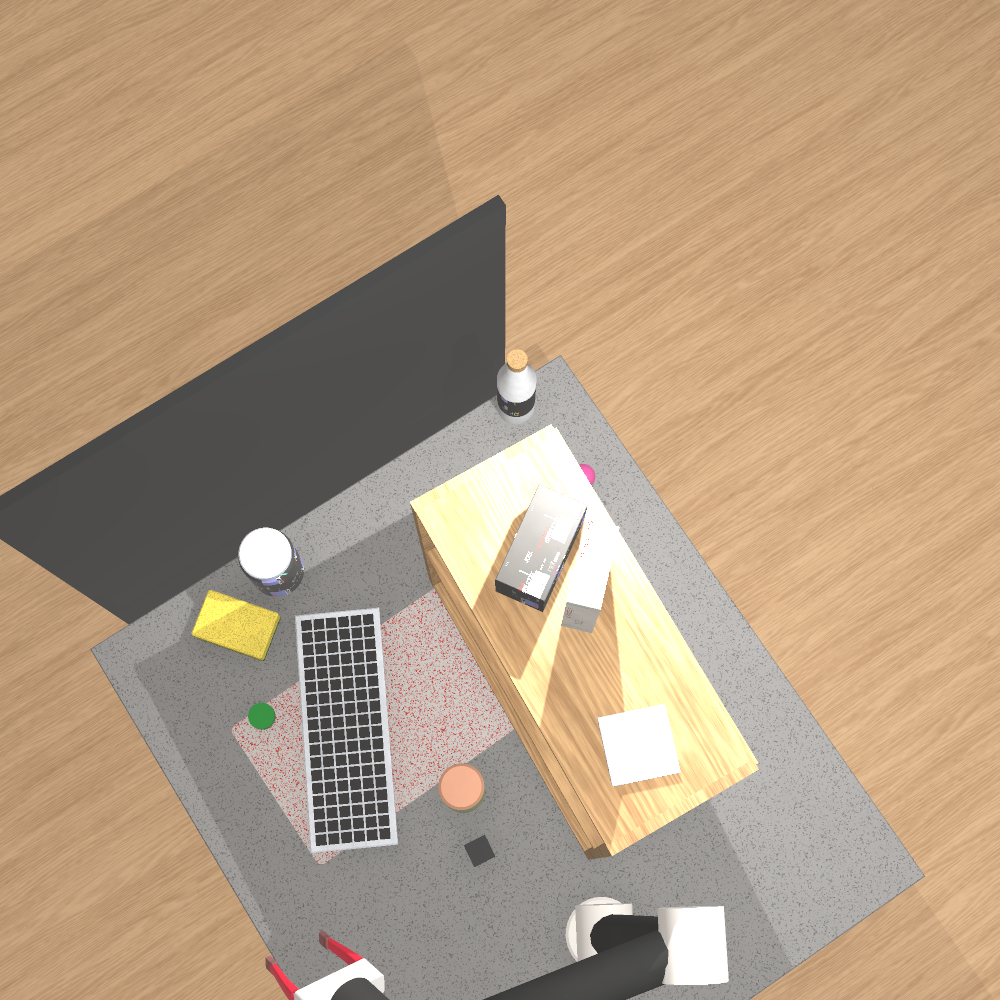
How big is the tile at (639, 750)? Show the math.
Real size ≈ 8.0 cm
Edges: (631, 711), (645, 779)
Size in pixels = sqrt((645 - 631)^2 + (779 - 711)^2) = 69 px
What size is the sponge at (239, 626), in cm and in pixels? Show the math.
Real size ≈ 11.7 cm
Edges: (200, 613), (272, 637)
Size in pixels = sqrt((272 - 200)^2 + (637 - 613)^2) = 76 px
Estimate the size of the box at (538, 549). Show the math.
Real size ≈ 13.7 cm
Edges: (516, 600), (564, 495)
Size in pixels = sqrt((564 - 516)^2 + (600 - 495)^2) = 115 px
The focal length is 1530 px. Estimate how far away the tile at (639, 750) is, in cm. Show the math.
Distance from the camera = focal length * real size / size in pixels = 1530 * 8.0 / 69 = 177.4 cm
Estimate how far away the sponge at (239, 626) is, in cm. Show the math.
Distance from the camera = focal length * real size / size in pixels = 1530 * 11.7 / 76 = 235.5 cm
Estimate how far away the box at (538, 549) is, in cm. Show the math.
Distance from the camera = focal length * real size / size in pixels = 1530 * 13.7 / 115 = 182.3 cm
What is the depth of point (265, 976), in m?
2.917
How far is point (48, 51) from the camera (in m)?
3.383
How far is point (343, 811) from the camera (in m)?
2.276
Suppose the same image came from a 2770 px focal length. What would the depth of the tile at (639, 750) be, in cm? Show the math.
Distance from the camera = focal length * real size / size in pixels = 2770 * 8.0 / 69 = 321.2 cm
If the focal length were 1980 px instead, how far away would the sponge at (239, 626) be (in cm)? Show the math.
Distance from the camera = focal length * real size / size in pixels = 1980 * 11.7 / 76 = 304.8 cm
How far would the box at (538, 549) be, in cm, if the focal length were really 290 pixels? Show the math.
Distance from the camera = focal length * real size / size in pixels = 290 * 13.7 / 115 = 34.5 cm
